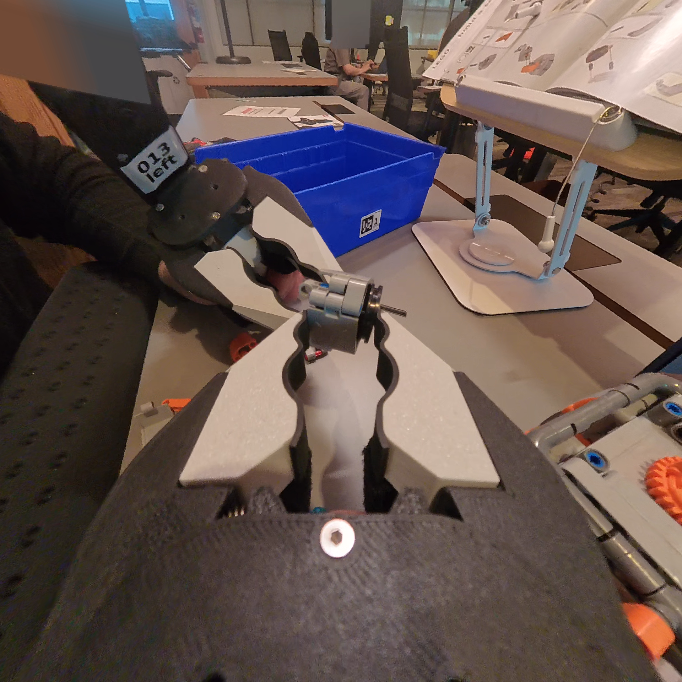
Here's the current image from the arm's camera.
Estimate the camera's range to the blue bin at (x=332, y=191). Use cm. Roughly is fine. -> roughly 31 centimetres
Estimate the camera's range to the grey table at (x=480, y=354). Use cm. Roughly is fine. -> roughly 28 centimetres
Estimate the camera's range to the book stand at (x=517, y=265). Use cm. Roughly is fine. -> roughly 38 centimetres
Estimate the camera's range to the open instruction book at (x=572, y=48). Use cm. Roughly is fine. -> roughly 25 centimetres
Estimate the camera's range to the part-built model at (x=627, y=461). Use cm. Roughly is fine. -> roughly 10 centimetres
